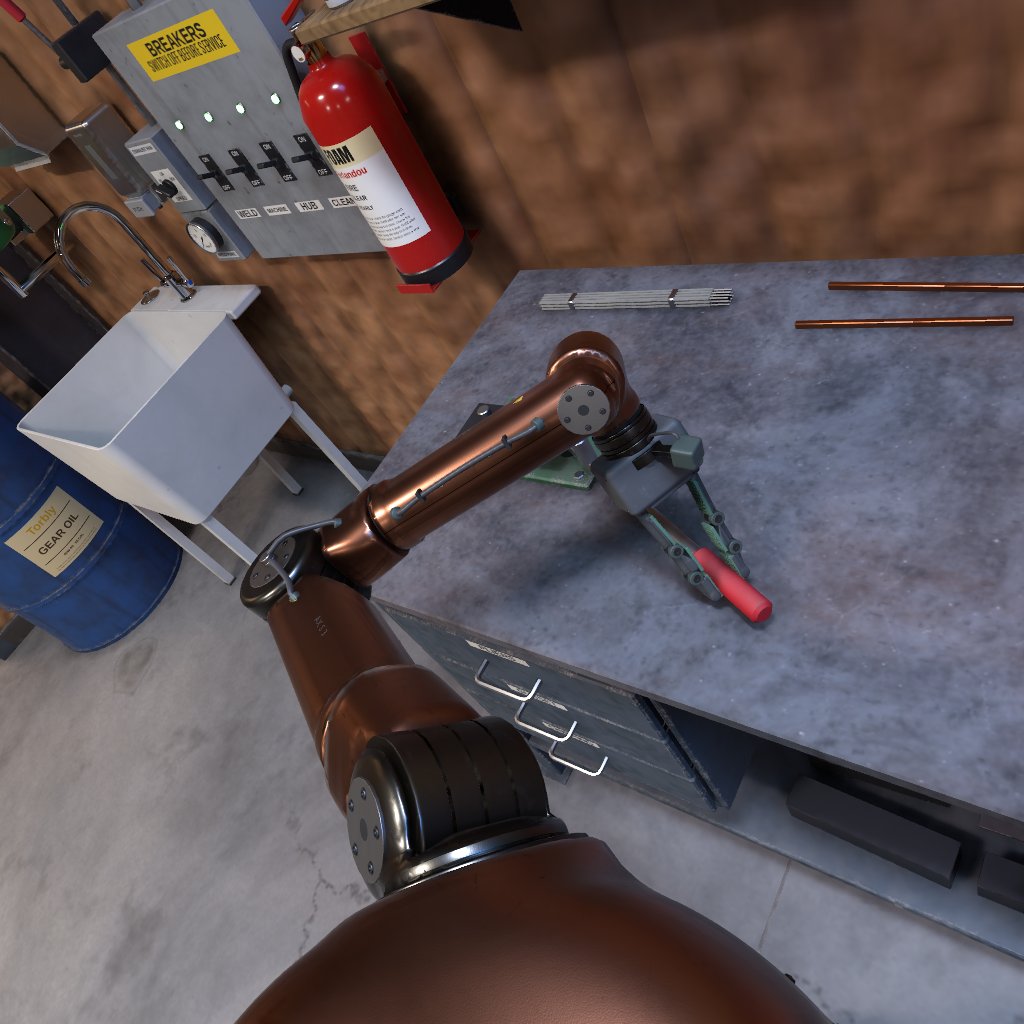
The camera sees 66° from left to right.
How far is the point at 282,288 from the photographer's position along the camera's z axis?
2139 millimetres

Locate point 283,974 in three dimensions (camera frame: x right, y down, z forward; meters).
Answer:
(-0.113, 0.230, 0.391)

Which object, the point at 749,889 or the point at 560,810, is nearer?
the point at 749,889

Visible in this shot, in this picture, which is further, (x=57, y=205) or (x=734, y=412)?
(x=57, y=205)

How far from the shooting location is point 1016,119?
0.933 metres

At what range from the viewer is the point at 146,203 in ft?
6.260

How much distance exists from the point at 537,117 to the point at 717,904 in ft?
4.767

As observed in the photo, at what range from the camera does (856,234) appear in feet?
3.779

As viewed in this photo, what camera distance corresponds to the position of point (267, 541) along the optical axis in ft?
9.377

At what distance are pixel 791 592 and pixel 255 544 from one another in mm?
2372

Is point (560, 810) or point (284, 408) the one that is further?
point (284, 408)

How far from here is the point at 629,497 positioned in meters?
0.788

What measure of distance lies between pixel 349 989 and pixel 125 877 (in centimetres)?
221.7

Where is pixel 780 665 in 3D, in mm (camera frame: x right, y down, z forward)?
(277, 158, 813)

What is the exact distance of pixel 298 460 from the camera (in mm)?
3102

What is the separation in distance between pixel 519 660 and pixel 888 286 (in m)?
0.713

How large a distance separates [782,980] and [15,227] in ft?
9.502

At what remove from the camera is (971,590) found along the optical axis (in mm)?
776

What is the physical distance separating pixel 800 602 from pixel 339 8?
913 millimetres

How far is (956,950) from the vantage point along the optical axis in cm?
131.4

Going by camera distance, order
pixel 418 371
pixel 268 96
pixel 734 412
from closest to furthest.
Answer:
pixel 734 412 < pixel 268 96 < pixel 418 371

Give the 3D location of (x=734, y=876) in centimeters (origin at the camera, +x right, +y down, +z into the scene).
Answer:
(43.1, 70.7, 152.6)

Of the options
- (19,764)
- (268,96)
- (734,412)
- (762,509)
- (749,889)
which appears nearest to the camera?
(762,509)
